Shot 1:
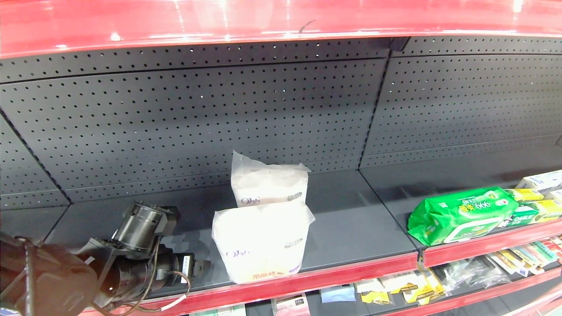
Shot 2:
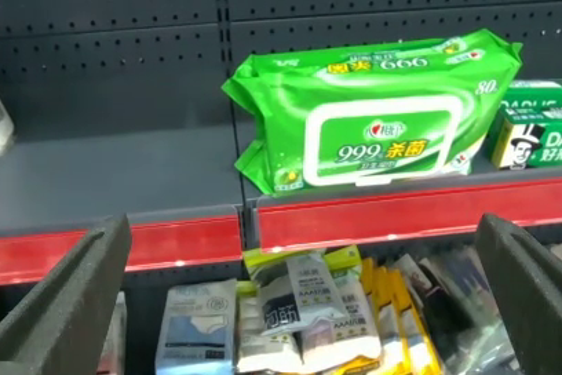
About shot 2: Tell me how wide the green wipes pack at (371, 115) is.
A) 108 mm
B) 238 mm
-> A
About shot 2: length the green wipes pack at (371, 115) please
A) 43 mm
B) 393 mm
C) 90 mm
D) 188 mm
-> D
